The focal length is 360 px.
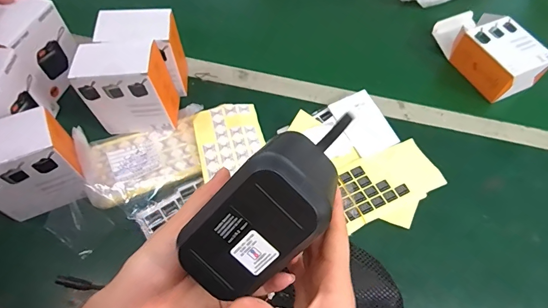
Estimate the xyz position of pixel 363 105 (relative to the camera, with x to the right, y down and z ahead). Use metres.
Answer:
(0.140, -0.074, 0.556)

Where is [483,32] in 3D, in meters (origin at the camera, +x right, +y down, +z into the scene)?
(0.345, -0.199, 0.585)

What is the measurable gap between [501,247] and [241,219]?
417 millimetres

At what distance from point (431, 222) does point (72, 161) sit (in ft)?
1.501

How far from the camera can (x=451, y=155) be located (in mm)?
526

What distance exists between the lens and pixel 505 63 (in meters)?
0.551

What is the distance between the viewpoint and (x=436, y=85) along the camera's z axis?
68.7cm

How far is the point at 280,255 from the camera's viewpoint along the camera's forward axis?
0.181m

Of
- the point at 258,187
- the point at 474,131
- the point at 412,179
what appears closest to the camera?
the point at 258,187

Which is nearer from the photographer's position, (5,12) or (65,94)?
(5,12)

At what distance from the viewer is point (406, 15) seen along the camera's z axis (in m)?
0.730

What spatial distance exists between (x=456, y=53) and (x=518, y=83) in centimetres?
11.1

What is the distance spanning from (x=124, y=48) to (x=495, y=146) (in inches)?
21.52

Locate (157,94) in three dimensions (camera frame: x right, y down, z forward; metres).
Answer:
(-0.151, -0.077, 0.477)

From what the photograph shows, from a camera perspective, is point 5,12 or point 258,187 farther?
point 5,12

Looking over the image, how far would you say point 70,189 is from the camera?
1.507 ft

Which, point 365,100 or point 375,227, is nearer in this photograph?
point 375,227

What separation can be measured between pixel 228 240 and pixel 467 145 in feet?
1.569

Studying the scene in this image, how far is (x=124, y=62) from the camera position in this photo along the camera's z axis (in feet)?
1.515

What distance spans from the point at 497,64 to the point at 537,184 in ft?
0.647

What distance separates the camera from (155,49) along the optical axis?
475 mm

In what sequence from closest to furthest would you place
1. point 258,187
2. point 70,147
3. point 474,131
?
1. point 258,187
2. point 70,147
3. point 474,131

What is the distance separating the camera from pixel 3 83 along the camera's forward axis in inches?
17.93
